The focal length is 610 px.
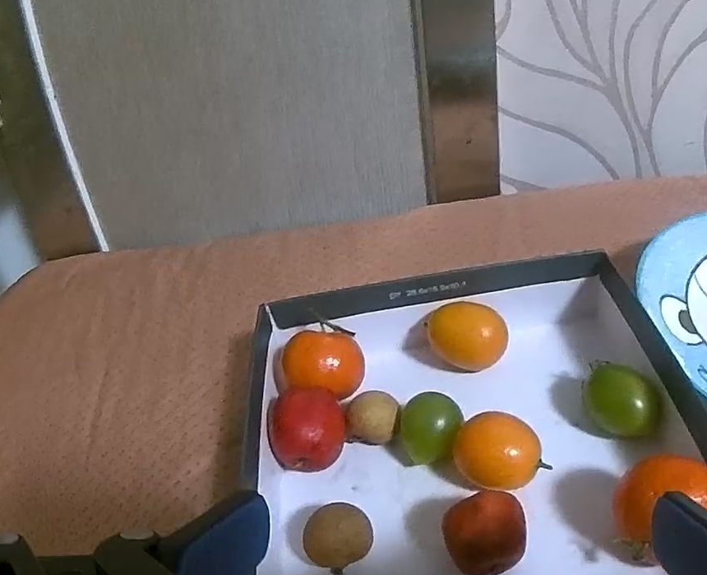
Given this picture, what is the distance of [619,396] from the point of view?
8.94 inches

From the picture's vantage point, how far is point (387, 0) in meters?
0.391

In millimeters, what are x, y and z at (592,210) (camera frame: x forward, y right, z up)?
(388, 157, 54)

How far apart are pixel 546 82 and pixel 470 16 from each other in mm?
121

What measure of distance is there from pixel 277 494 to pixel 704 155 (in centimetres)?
51.1

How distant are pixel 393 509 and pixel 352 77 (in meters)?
0.306

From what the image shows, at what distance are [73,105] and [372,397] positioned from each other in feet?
1.089

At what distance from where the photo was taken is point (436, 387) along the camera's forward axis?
277mm

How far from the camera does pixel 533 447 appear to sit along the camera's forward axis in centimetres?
21.6

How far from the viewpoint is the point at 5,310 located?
0.417m

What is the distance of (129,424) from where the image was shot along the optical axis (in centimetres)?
29.5

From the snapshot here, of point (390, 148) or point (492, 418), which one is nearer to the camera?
point (492, 418)

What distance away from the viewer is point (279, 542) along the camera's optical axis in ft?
0.732

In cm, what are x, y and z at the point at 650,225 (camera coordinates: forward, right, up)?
(36.4, 18.9, 4.4)

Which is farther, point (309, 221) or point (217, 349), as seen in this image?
point (309, 221)

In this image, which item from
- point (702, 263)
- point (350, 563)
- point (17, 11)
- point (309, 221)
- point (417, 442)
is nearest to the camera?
point (350, 563)

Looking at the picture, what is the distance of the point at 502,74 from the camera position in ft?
1.563

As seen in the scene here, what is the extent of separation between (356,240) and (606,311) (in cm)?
17.7

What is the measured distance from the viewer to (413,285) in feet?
0.938

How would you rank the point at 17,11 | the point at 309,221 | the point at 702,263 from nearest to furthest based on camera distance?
1. the point at 702,263
2. the point at 17,11
3. the point at 309,221

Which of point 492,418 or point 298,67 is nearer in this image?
point 492,418

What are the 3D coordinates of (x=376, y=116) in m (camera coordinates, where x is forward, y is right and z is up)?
(0.441, 0.014, 0.126)

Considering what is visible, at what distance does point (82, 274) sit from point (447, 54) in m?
0.307
